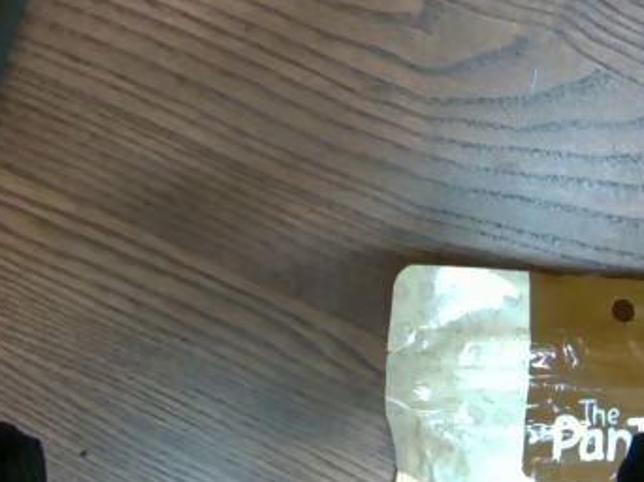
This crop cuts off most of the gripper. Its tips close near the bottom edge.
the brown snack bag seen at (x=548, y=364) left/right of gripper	right
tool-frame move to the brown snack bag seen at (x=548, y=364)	7.1 cm right; 4.4 cm down; 8.2 cm forward
